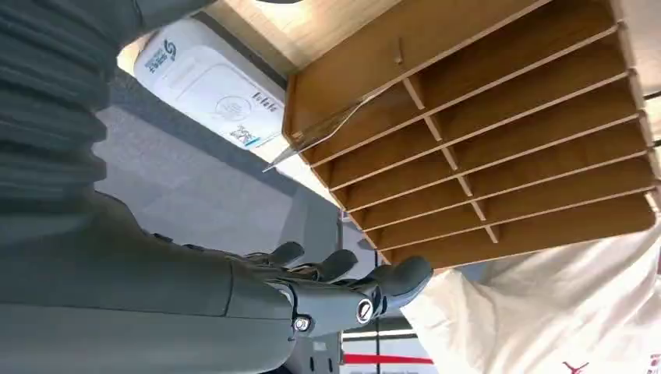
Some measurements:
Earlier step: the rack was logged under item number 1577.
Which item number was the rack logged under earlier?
Item number 1577
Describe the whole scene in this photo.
A dark grey robotic hand with several fingers reaches in from the left, near a brown wooden rack divided into compartments. A white container with printing on it stands by the rack, and a pale cloth or bag lies at the lower right. A grey floor is visible in the background.
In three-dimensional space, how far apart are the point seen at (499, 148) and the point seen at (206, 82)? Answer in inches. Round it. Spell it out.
Eight inches.
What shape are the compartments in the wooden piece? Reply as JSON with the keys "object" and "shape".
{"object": "wooden compartments", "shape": "long and rectangular"}
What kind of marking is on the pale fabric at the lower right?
It has a small red printed marking near the bottom edge of the photo.
